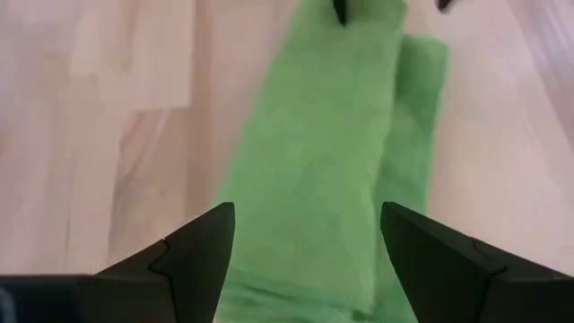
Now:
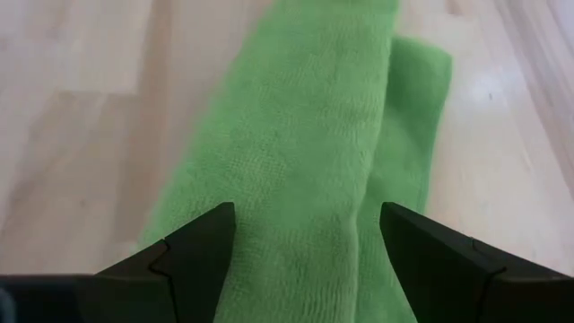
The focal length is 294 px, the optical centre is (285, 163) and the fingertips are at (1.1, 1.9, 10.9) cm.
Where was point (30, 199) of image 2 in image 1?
[127, 192]
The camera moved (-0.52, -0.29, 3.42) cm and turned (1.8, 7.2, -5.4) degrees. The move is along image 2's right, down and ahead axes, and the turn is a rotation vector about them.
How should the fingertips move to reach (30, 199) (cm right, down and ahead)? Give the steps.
Same point in image 1: (127, 192)
Lens distortion: small
With the camera's turn undone = (127, 192) rotated by (-1.8, -7.2, 5.4) degrees = (72, 186)
Shift in x = 72 - 30 = 42 px
Pixels from centre = 72 - 285 = -213 px
Depth = (focal length × move right - pixels from centre × move ahead) / shift = (294 × (-0.52) - (-213) × 3.42) / 42 = (-152.88 - (-728.46)) / 42 = 575.58 / 42 = 13.7 cm
Right of the camera ≈ -12.1 cm
Down from the camera ≈ 1.7 cm
Offset = (right, down, depth) - fingertips = (-12.1, 1.7, 13.7) - (1.1, 1.9, 10.9) = (-13.2, -0.2, 2.8) cm
Would the fingertips close on that exact spot? no
